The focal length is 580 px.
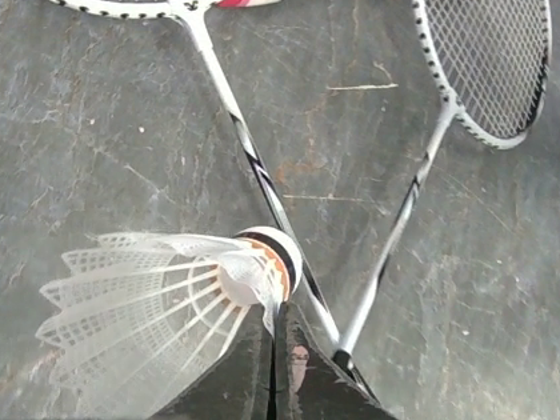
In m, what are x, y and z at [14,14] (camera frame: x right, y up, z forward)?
(-0.131, 0.096, 0.289)

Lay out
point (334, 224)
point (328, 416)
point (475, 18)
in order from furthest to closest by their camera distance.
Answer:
1. point (475, 18)
2. point (334, 224)
3. point (328, 416)

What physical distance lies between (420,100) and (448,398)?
218mm

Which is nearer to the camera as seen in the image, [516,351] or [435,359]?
[435,359]

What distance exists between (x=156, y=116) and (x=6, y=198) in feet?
0.299

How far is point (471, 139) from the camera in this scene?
46.6 cm

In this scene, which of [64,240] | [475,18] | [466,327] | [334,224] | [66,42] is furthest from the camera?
[475,18]

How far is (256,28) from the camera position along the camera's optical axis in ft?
1.219

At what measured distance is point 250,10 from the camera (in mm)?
373

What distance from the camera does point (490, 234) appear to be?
0.450 metres

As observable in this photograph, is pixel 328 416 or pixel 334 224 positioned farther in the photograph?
pixel 334 224

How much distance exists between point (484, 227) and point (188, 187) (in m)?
0.248

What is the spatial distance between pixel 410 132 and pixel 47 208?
0.263 metres

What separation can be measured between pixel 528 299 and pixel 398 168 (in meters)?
0.160

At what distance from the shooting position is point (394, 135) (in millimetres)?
417

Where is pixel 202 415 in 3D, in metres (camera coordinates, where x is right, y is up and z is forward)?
(-0.011, -0.028, 0.077)

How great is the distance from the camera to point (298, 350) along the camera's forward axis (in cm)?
10.6

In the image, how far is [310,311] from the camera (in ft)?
1.052

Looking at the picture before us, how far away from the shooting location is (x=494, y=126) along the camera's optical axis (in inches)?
18.62

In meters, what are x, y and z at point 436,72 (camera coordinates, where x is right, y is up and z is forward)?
(0.112, 0.097, 0.417)

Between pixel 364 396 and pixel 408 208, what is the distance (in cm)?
29.0

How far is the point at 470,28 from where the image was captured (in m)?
0.482

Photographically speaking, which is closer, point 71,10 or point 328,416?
point 328,416
